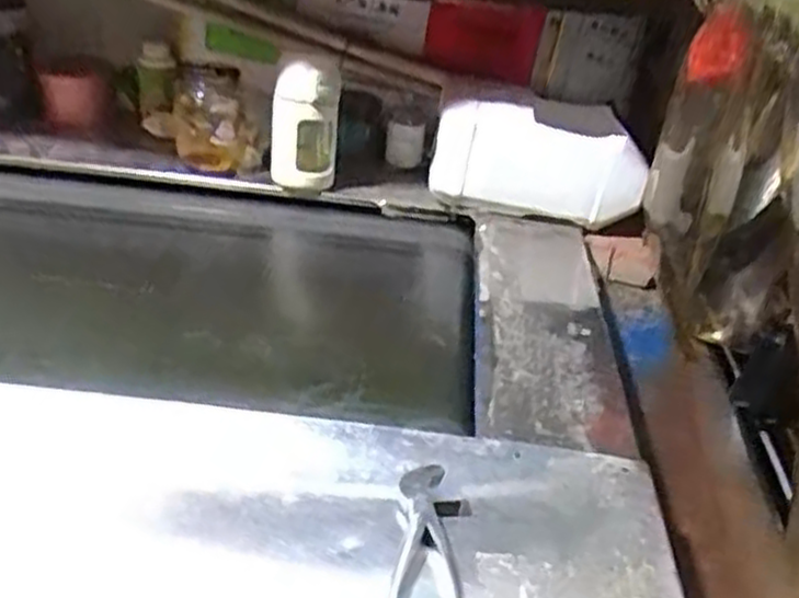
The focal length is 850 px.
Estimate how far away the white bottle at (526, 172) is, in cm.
106.1
